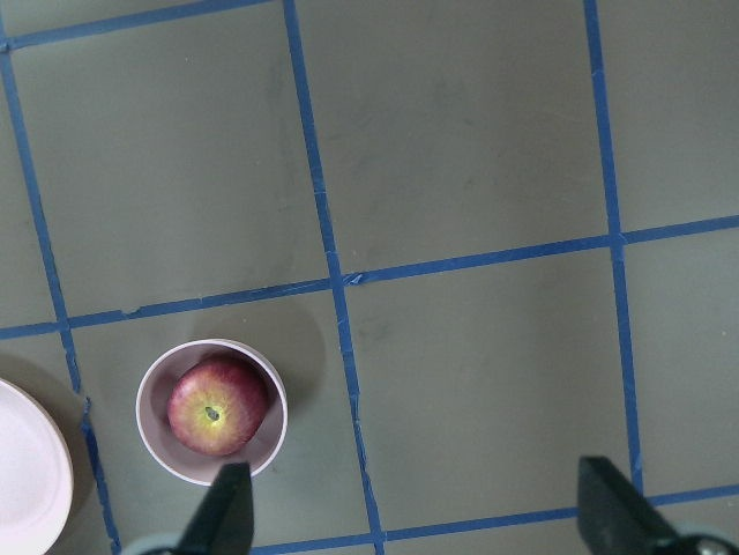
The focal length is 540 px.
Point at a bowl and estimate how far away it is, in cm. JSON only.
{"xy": [188, 465], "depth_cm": 43.4}
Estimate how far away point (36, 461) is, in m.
0.480
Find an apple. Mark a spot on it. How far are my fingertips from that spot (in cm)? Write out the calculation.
Where the fingertips would meet: at (411, 472), depth ≈ 16.0 cm
Apple: at (216, 405), depth ≈ 40.5 cm
Ahead = object depth - fingertip depth = 40.5 - 16.0 = 24.5 cm
Right of the fingertips ≈ -12.9 cm
Down from the fingertips ≈ 3.7 cm
Distance = sqrt(ahead^2 + right^2 + down^2) = sqrt(24.5^2 + (-12.9)^2 + 3.7^2) = 27.9 cm
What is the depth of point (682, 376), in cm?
45.6
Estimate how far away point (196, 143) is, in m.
0.439
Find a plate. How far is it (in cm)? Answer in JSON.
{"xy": [35, 453], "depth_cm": 47.8}
